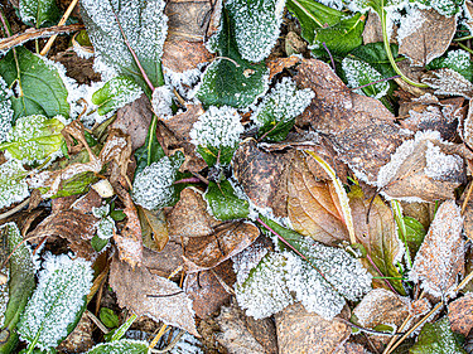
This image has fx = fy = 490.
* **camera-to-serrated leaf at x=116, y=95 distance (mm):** 272
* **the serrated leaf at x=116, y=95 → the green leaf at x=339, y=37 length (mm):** 130
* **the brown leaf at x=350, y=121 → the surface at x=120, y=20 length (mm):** 138
